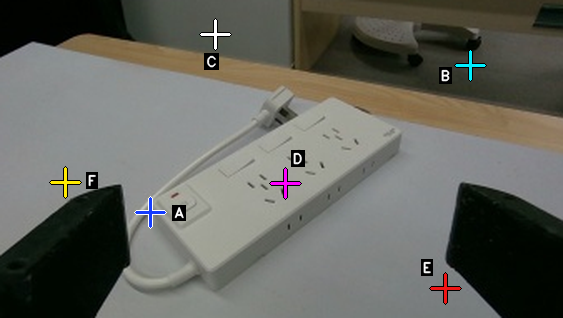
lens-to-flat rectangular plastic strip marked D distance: 28.7 cm
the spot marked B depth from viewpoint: 176.6 cm
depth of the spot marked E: 24.4 cm
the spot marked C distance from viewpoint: 165.0 cm
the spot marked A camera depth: 30.0 cm
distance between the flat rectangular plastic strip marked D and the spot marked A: 11.8 cm
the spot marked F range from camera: 33.0 cm
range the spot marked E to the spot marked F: 33.3 cm
